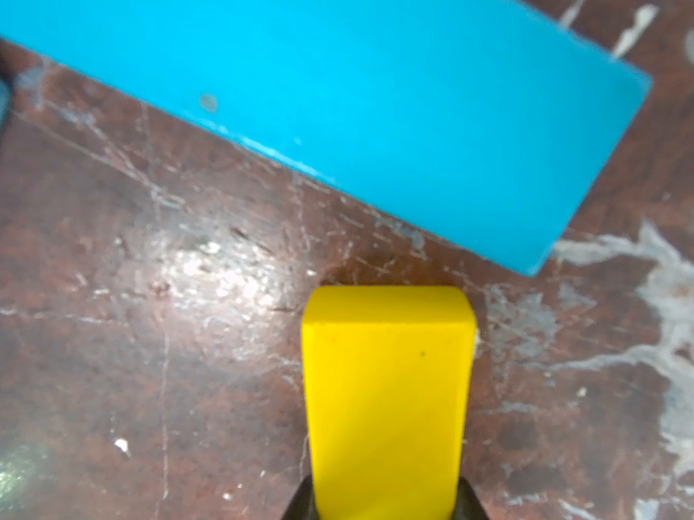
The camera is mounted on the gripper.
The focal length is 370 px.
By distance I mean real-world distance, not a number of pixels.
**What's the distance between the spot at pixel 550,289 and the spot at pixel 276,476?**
around 0.080 m

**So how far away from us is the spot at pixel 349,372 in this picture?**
around 0.066 m

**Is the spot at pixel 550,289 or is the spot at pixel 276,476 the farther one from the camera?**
the spot at pixel 276,476

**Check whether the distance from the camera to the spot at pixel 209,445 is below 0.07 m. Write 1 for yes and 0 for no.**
0

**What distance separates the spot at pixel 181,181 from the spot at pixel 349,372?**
around 0.045 m

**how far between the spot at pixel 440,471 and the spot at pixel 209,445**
around 0.059 m

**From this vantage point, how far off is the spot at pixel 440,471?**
around 0.071 m

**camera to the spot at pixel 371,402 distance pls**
around 0.067 m

